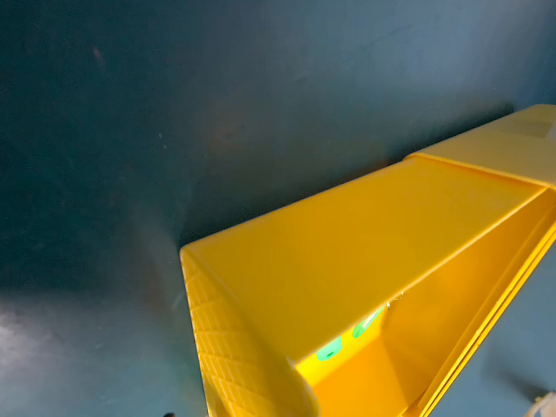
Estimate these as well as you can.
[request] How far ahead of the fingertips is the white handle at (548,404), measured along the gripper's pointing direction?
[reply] 3.2 cm
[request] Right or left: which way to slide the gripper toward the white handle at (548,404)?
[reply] right
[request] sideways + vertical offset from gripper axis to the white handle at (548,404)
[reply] right 15.4 cm and down 4.1 cm
